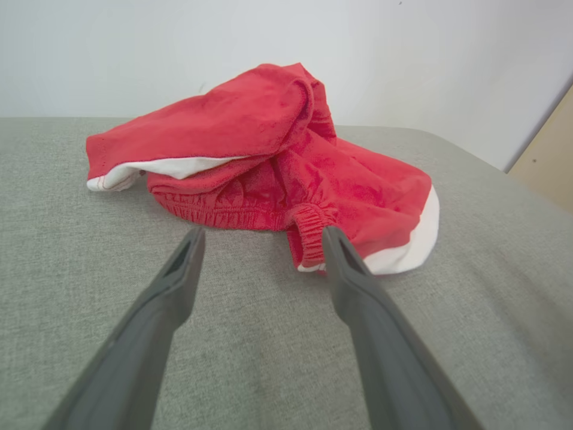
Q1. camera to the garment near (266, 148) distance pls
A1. About 17.8 centimetres.

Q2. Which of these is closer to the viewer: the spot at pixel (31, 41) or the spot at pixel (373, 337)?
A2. The spot at pixel (373, 337).

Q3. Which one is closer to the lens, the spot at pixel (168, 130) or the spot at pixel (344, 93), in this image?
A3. The spot at pixel (168, 130).

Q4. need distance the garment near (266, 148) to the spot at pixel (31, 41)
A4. About 46.8 centimetres.

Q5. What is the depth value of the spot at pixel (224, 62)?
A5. About 53.5 centimetres.

